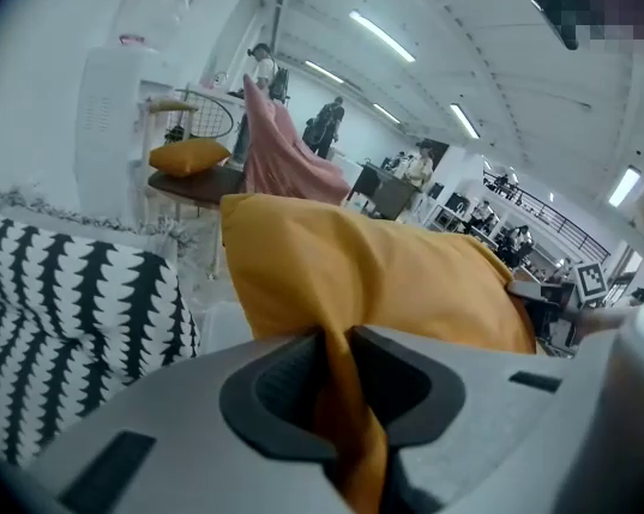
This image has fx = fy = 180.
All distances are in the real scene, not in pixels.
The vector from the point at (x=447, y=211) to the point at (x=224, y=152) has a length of 5.37 m.
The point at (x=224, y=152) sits 0.74 m from the camera.
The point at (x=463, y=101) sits 2.25 m from the camera.
